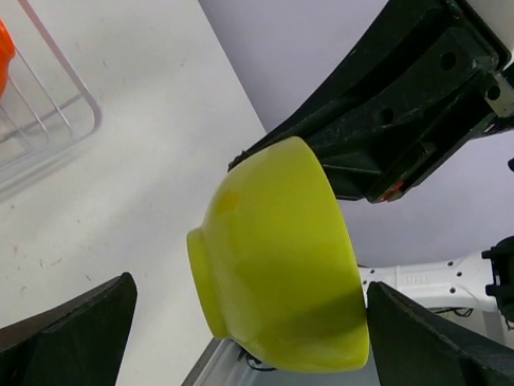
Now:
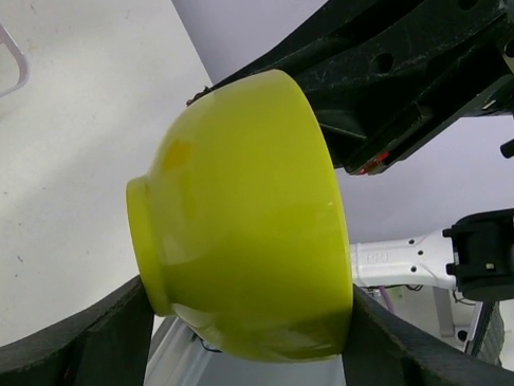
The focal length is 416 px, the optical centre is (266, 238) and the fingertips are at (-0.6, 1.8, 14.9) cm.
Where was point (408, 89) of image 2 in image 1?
[412, 130]
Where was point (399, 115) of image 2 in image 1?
[407, 152]
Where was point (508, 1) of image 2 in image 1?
[480, 61]
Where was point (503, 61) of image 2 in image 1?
[487, 103]
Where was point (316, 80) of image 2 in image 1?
[332, 136]
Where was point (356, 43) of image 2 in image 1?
[362, 102]
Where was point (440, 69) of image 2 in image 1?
[435, 114]
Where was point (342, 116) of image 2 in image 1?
[358, 158]
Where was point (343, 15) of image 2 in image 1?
[348, 80]
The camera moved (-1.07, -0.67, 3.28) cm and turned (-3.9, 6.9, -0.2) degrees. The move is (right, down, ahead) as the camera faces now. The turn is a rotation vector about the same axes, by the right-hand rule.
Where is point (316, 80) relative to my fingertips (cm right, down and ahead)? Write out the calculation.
Match in image 1: (332, 136)
Lens distortion: small
Without the rotation = (332, 136) rotated by (3.9, -6.9, 0.2) degrees = (283, 107)
Disparity in x = 283 - 316 = -33 px
Pixels from centre = 283 - 266 = 17 px
Depth = (focal length · move right - pixels from centre · move ahead) / disparity = (416 · (-1.07) - 17 · 3.28) / (-33) = (-445.12 - 55.76) / (-33) = -500.88 / (-33) = 15.2 cm
Right of the camera = (x - centre x) · depth / focal length = (316 - 266) · 15.2 / 416 = 1.8 cm
Down from the camera = (y - centre y) · depth / focal length = (80 - 238) · 15.2 / 416 = -5.8 cm
Offset = (right, down, depth) - fingertips = (1.8, -5.8, 15.2) - (-0.6, 1.8, 14.9) = (2.4, -7.6, 0.3) cm
If I closed now, would that point be between the fingertips? no
